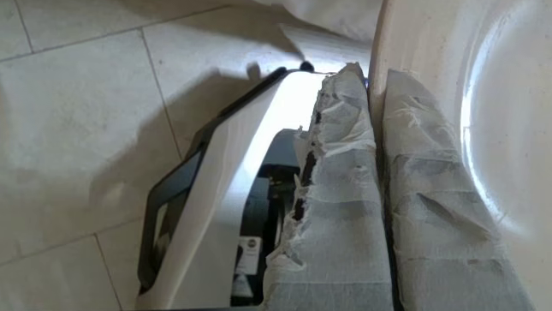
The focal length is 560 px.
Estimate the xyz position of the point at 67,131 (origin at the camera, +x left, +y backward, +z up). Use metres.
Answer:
(0.369, -1.030, 0.045)

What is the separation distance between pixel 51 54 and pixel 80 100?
0.305 ft

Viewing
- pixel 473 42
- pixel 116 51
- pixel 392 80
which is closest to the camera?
pixel 392 80

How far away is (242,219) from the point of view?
86.9cm

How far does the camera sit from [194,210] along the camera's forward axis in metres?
0.848

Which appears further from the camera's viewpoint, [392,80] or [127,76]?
[127,76]

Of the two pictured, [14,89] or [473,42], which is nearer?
[473,42]

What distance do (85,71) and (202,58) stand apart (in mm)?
208

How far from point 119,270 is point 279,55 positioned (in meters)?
0.510

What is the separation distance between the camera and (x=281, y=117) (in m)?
0.849

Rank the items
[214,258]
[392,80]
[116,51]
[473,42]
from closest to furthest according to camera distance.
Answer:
[392,80] → [473,42] → [214,258] → [116,51]

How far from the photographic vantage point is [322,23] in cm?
74.7

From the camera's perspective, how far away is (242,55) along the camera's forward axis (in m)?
1.079

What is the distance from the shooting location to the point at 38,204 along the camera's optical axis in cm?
104.0

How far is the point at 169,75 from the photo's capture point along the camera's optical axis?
105.3cm

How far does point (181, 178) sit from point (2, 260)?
0.415 m

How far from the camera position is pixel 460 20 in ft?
0.471

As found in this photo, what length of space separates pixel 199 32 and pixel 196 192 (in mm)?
350

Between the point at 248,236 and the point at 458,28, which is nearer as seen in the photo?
the point at 458,28

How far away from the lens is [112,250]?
1.084 metres

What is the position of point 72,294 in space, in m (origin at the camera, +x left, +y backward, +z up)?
(0.370, -1.077, -0.253)

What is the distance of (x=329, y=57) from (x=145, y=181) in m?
0.430

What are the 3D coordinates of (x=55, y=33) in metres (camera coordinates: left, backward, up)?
(0.382, -0.998, 0.214)
